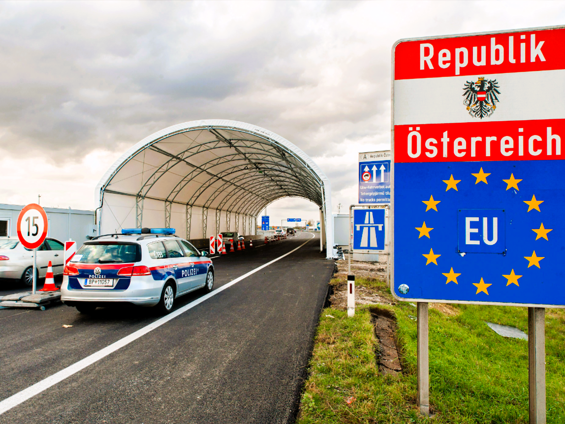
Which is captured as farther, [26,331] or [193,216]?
[193,216]

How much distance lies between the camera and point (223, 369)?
4.12m

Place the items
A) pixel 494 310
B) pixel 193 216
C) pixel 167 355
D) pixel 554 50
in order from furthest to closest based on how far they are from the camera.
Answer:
pixel 193 216 → pixel 494 310 → pixel 167 355 → pixel 554 50

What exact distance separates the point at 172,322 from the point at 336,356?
329cm

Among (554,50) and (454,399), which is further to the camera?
(454,399)

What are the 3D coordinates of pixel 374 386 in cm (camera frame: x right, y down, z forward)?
(96, 181, 357)

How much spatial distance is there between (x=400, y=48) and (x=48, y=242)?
1171 centimetres

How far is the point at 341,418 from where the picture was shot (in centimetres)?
299

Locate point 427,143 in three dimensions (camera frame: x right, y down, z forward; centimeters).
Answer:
(124, -59, 295)

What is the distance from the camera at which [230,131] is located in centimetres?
1946

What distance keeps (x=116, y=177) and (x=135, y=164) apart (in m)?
1.30

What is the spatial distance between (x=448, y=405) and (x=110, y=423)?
3114 mm

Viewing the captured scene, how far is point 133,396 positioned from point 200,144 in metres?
19.1

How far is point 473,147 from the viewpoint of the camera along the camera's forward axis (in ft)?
9.33

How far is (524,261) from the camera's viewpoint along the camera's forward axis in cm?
275

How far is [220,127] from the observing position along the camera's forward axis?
18.4 meters

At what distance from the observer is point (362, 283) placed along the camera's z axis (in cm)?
1053

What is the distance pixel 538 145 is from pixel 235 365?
3871mm

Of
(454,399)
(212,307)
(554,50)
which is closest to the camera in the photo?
(554,50)

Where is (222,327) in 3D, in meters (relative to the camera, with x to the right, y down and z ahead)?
(-1.03, 1.99, 5.89)

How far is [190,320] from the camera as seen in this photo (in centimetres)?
633

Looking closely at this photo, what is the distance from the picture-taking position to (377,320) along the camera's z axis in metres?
6.46

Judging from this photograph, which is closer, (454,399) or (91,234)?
(454,399)
